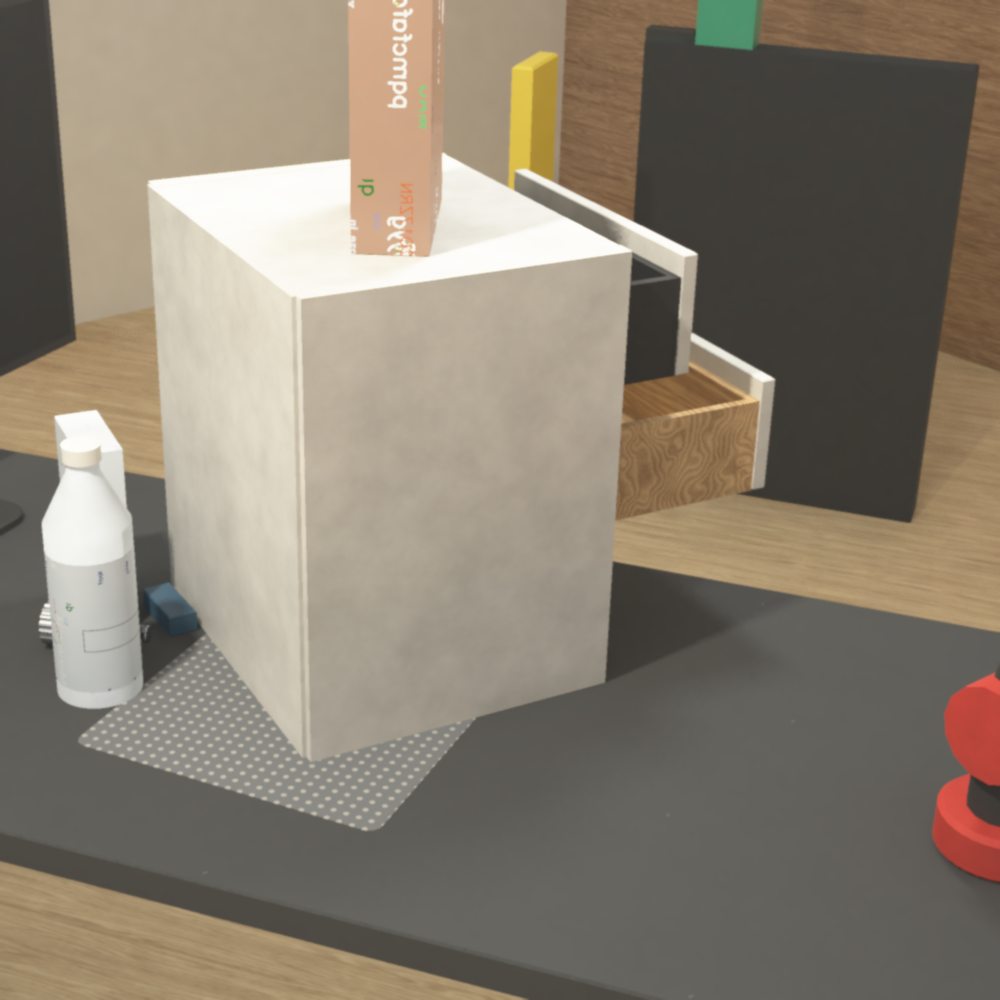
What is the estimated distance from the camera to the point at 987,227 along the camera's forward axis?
4266 mm

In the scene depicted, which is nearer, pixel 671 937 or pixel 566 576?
pixel 671 937

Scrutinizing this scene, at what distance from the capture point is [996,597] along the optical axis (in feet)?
10.77

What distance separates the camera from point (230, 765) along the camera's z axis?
1.34 m

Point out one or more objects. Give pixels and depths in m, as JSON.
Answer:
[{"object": "block", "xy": [170, 609], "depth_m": 1.518}]

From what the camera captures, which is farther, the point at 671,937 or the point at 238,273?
the point at 238,273

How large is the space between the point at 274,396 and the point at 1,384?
301.3 cm

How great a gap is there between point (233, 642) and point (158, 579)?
183mm

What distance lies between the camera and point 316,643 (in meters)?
1.31

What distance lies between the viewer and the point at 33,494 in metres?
1.76

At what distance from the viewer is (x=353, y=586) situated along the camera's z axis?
4.272 ft

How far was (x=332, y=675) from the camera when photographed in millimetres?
1325

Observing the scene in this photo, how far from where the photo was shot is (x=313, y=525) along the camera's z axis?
1.26 meters

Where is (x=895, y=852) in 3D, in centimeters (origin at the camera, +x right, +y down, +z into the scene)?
(28.6, 25.5, 126.7)

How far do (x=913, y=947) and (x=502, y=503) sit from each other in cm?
43.7

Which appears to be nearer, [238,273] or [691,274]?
[238,273]

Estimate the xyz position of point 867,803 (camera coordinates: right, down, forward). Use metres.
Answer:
(0.277, 0.228, 1.320)

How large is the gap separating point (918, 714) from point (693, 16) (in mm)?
3700
